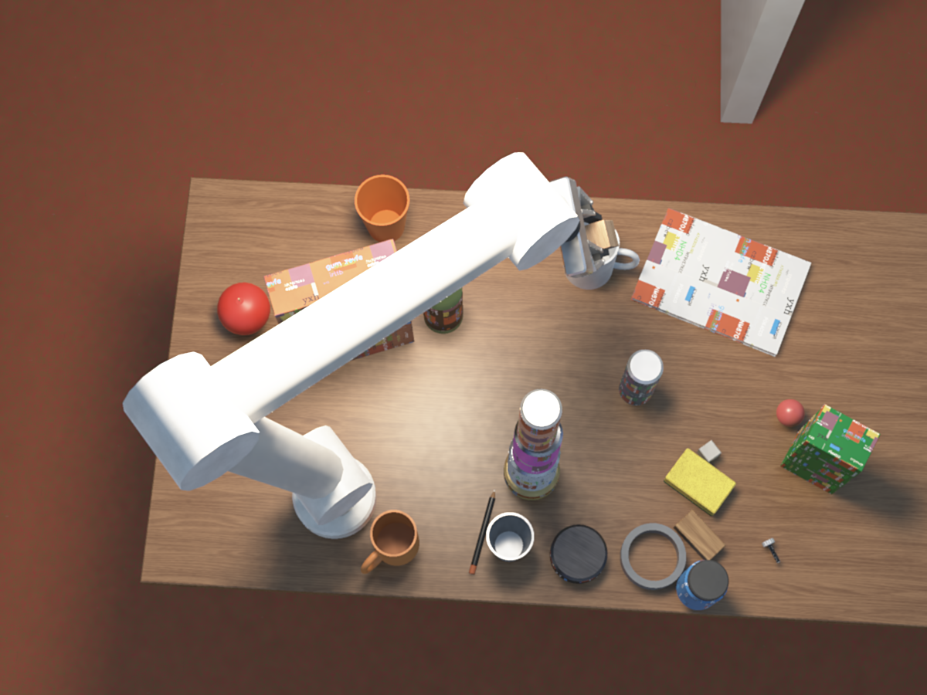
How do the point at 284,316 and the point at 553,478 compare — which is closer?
the point at 284,316

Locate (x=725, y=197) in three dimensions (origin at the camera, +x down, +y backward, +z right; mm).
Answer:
(-335, -3083, 585)

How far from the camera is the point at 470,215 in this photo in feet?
5.212

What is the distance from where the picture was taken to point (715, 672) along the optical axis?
2.784 meters

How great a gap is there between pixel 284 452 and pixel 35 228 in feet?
5.521

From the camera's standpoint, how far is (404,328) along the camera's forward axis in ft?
6.907

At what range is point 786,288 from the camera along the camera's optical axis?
219.2 centimetres

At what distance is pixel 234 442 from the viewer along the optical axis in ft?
4.502

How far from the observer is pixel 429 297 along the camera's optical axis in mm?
1534

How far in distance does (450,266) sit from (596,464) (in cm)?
67.6

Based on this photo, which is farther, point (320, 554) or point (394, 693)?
point (394, 693)

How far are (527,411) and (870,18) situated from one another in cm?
190.6

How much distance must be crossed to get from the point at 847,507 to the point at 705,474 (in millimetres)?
224

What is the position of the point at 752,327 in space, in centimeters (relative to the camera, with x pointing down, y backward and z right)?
(-3.2, -217.4, 45.5)

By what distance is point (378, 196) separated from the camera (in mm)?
2202

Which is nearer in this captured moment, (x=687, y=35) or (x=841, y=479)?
(x=841, y=479)

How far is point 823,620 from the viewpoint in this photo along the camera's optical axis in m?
2.055
